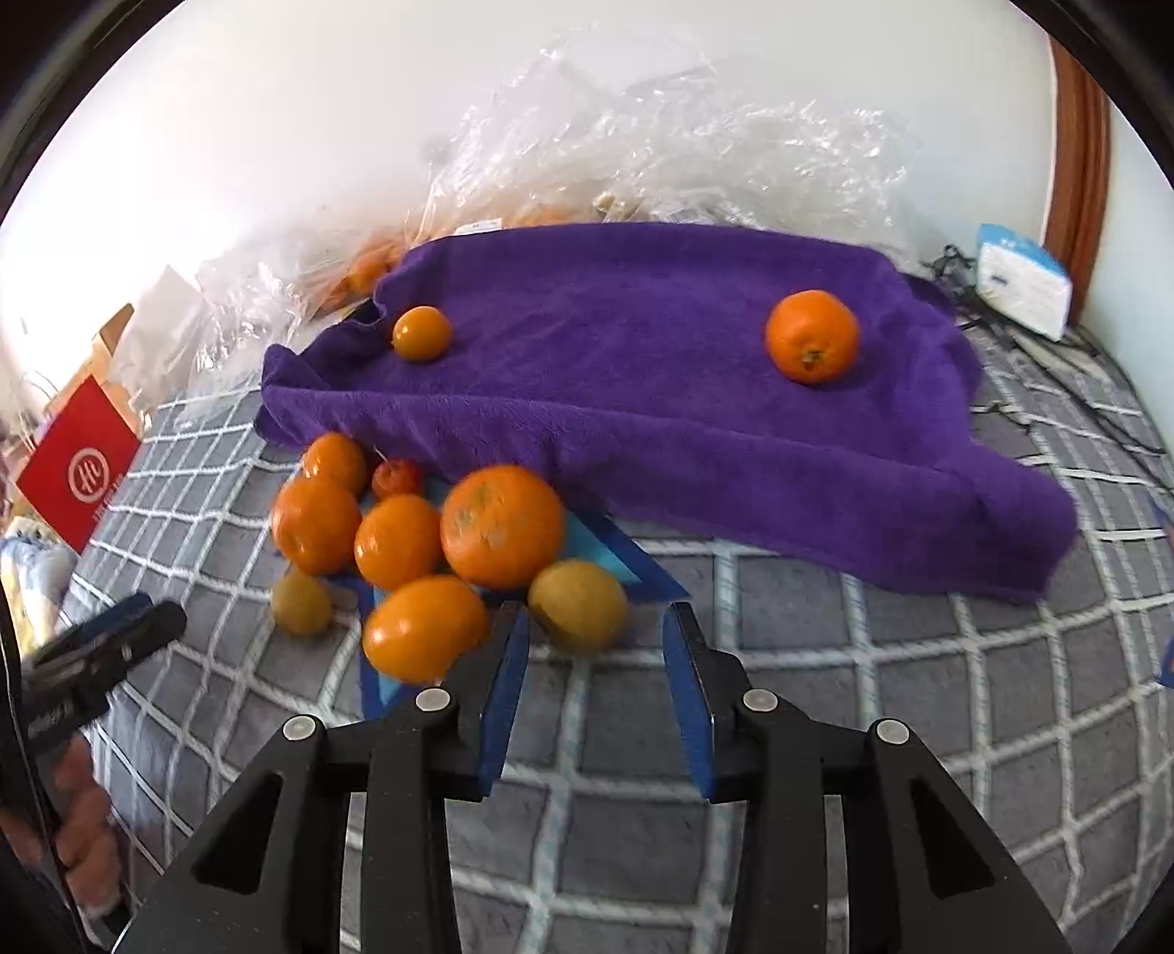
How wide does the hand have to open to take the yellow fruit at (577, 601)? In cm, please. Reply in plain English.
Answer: roughly 2.4 cm
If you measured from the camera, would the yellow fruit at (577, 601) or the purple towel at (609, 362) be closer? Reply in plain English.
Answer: The yellow fruit, I think.
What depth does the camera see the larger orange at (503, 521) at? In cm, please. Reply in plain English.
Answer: The depth is 13.0 cm.
